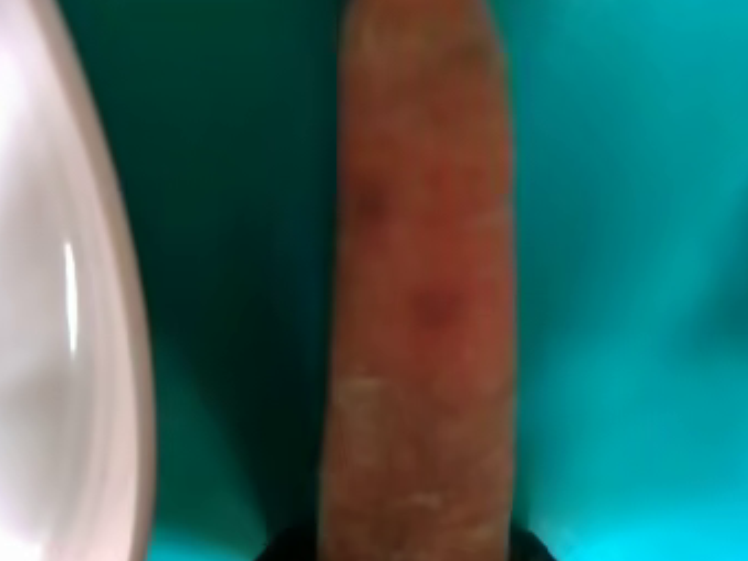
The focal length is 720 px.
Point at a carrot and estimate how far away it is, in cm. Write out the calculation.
Pixel: (419, 432)
Edges: (335, 305), (513, 313)
Apparent size = sqrt((513 - 335)**2 + (313 - 305)**2) = 178 px
Physical size ~ 1.8 cm
Distance = focal length * physical size / apparent size = 720 * 1.8 / 178 = 7.3 cm
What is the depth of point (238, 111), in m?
0.072
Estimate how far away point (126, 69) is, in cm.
7.0
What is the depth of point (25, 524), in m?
0.086
